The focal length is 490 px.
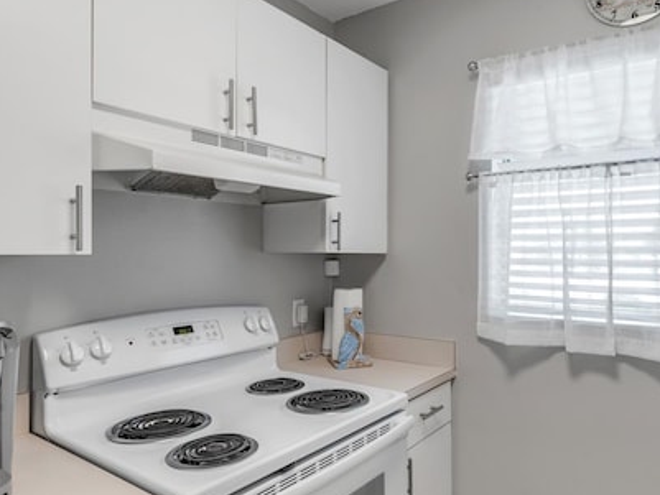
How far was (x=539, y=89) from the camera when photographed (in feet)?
5.72

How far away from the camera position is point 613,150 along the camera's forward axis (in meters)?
1.57

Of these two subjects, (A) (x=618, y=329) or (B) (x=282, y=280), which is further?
(B) (x=282, y=280)

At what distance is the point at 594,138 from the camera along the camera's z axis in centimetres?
160

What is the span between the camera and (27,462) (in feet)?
4.00

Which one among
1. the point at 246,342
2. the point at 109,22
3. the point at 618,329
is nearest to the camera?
the point at 109,22

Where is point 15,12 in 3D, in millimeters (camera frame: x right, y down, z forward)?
(-658, -500, 1127)

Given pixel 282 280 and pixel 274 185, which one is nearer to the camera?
pixel 274 185

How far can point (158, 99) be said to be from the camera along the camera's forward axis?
1361 millimetres

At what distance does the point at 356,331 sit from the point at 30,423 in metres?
1.14

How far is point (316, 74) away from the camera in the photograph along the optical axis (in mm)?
1837

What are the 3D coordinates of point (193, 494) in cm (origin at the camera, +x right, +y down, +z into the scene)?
(-26, 49, 100)

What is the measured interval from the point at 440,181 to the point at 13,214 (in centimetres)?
148

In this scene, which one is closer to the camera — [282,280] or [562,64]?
[562,64]

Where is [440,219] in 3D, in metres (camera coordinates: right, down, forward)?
(0.48, -0.12, 2.04)

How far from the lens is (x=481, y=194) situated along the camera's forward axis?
189 cm

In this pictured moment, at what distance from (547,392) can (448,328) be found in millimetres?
463

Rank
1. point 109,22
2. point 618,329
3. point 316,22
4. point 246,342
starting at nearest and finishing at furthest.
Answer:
point 109,22
point 618,329
point 246,342
point 316,22

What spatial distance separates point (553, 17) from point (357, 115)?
0.84 meters

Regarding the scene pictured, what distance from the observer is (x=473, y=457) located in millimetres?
1930

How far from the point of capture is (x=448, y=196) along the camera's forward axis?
201 cm

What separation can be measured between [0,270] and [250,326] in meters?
0.79

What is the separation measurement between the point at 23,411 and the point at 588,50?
2.08 meters
